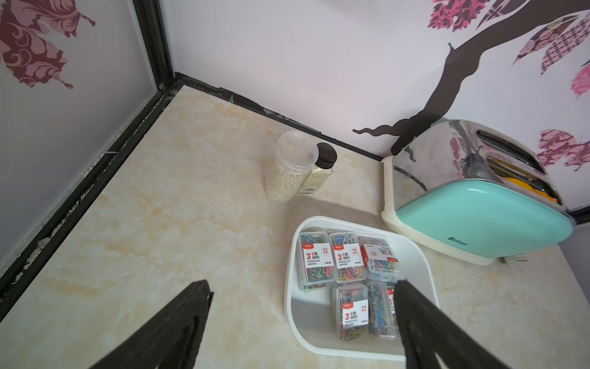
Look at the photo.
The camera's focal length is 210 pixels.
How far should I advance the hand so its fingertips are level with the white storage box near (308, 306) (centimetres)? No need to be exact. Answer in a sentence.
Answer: Only counting the approach direction, the white storage box near (308, 306) is forward of the fingertip plane by 14 cm.
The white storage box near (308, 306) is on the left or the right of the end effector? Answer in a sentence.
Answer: The white storage box near (308, 306) lies to the gripper's right.
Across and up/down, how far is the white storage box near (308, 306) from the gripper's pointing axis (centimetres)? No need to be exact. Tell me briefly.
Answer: Move the gripper 2 cm right and 22 cm down.
